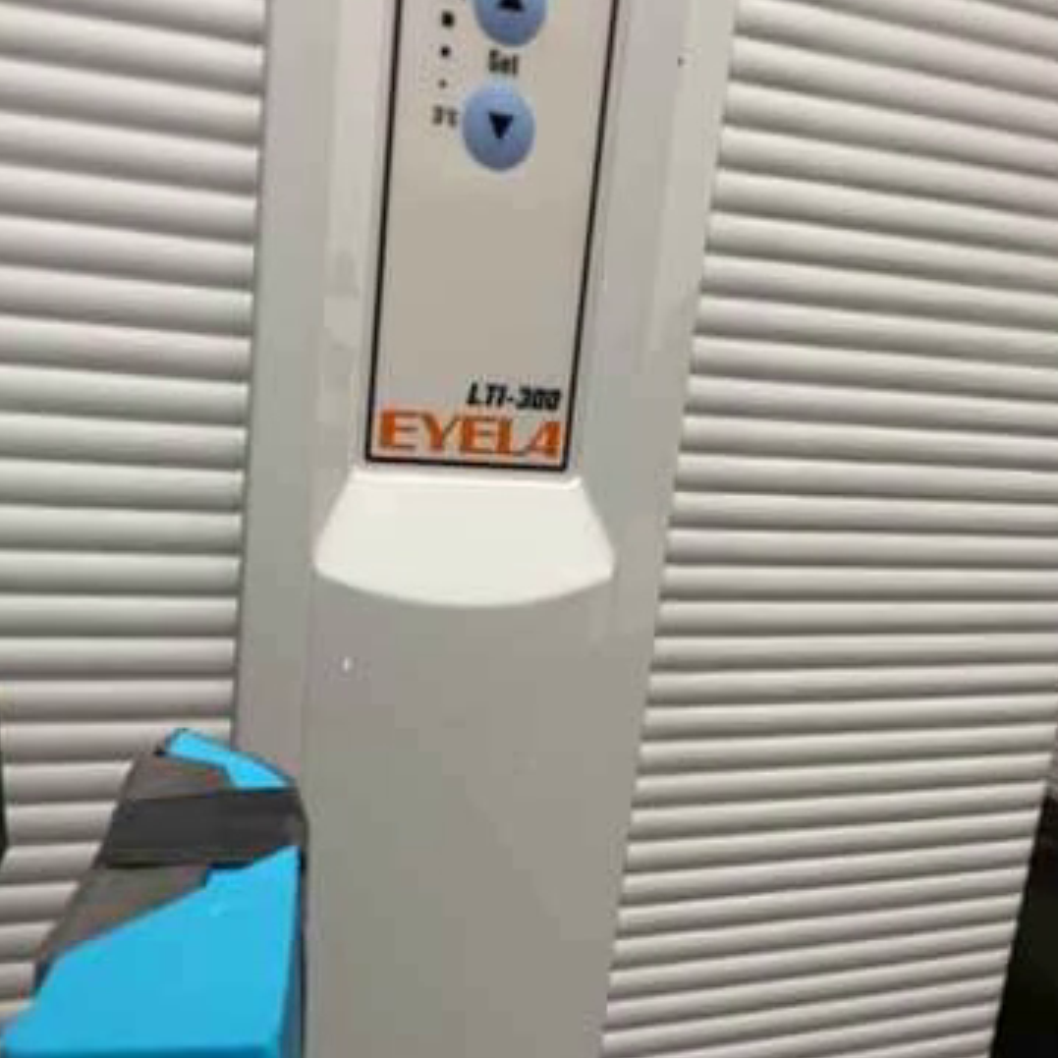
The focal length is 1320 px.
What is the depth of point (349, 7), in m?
0.210
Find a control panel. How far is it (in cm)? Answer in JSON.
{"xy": [484, 243], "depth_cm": 22.9}
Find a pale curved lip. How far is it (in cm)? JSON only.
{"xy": [467, 540], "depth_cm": 23.9}
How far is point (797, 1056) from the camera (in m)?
0.304
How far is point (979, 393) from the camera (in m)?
0.275
